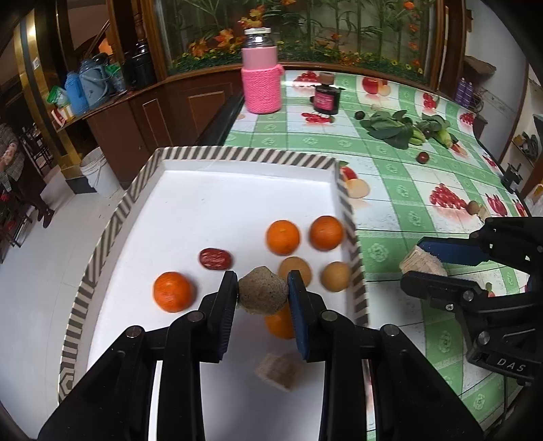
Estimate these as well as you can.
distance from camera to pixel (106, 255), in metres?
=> 0.155 metres.
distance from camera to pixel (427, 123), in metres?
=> 0.341 metres.
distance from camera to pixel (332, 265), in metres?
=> 0.160 metres.
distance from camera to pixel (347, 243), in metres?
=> 0.175 metres.
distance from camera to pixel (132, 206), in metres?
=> 0.195 metres.
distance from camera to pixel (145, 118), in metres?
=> 1.053 metres.
